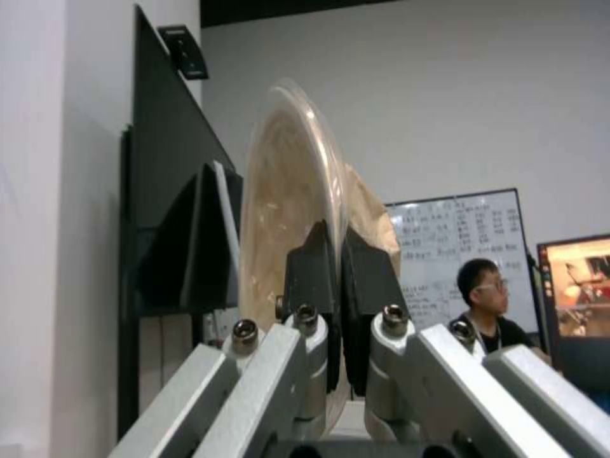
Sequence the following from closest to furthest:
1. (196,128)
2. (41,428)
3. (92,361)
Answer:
(41,428)
(92,361)
(196,128)

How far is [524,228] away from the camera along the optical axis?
246.2cm

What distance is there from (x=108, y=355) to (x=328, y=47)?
259.4cm

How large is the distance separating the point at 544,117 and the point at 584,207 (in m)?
0.630

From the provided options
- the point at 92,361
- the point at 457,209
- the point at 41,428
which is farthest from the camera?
the point at 457,209

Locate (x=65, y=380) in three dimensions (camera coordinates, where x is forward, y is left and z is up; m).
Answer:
(0.713, 0.561, -0.266)

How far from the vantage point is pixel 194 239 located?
40.38 inches

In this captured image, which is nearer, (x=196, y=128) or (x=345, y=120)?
(x=196, y=128)

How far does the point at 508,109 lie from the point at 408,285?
56.82 inches

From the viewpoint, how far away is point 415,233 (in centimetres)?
242.9

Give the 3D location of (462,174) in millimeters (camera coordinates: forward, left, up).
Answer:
(2552, -1302, 336)

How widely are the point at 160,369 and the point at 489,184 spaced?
2.582 metres

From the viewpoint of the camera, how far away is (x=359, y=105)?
271.1 cm

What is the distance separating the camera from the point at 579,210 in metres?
2.448

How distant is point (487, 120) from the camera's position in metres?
2.599

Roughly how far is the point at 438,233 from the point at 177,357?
2015mm

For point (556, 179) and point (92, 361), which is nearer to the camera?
point (92, 361)

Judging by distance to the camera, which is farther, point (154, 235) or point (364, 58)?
point (364, 58)

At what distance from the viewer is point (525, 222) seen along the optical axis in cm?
246.7

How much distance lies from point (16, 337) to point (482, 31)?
3357 millimetres

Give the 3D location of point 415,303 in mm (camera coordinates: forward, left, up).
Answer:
(2384, -848, -434)

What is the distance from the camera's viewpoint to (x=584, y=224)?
2432mm

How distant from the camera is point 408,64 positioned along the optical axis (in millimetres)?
2726
